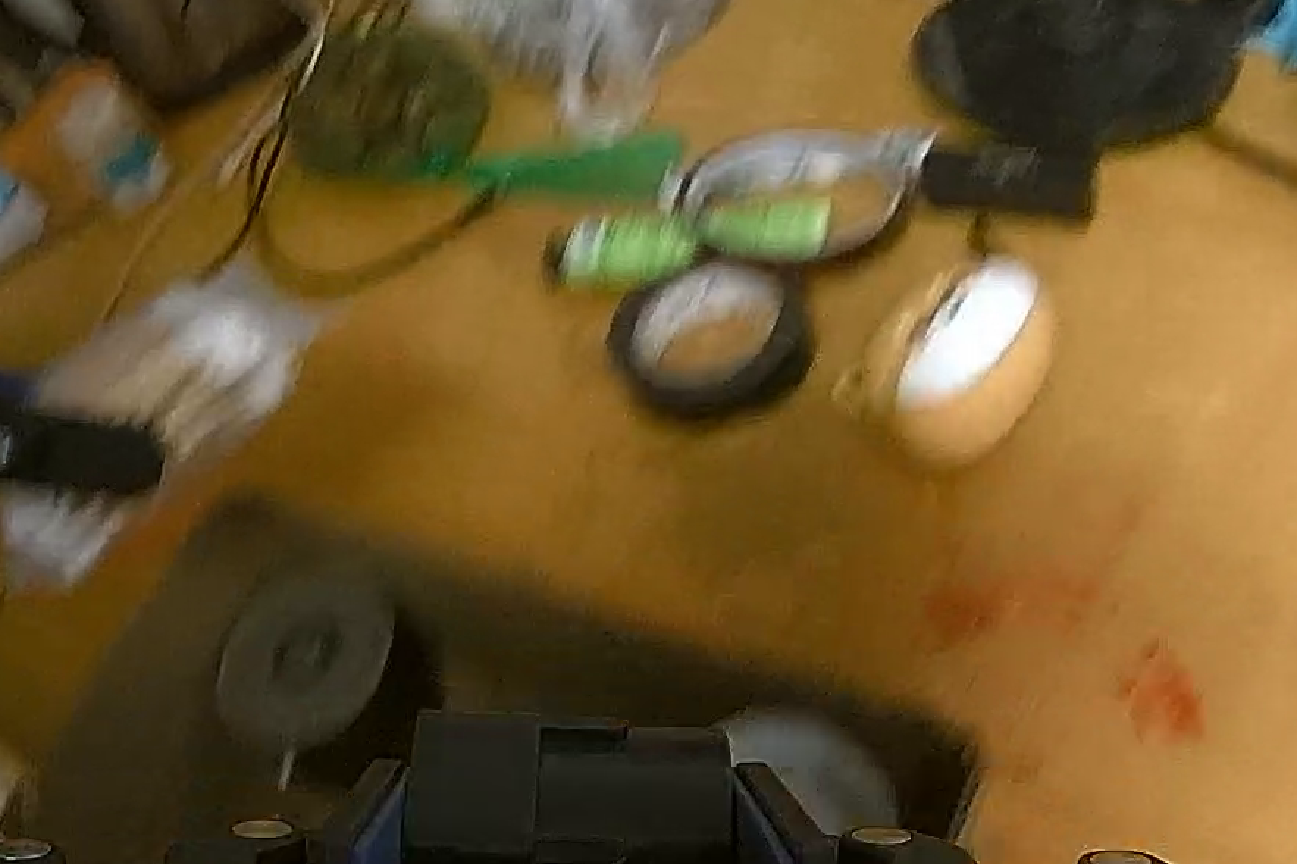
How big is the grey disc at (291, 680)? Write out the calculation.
Real span ≈ 6.0 cm
Endpoints: (254, 749), (353, 567)
Span in pixels = √((353 - 254)² + (749 - 567)²) = 207 px
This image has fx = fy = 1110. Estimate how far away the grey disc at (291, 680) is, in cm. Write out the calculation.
Distance = focal length · real span / span in pixels = 1110 · 6.0 / 207 = 32.2 cm
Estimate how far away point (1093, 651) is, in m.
0.278
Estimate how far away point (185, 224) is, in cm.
60.6
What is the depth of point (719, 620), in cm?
32.9
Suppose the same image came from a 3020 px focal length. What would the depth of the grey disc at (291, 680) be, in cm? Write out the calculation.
Distance = focal length · real span / span in pixels = 3020 · 6.0 / 207 = 87.5 cm
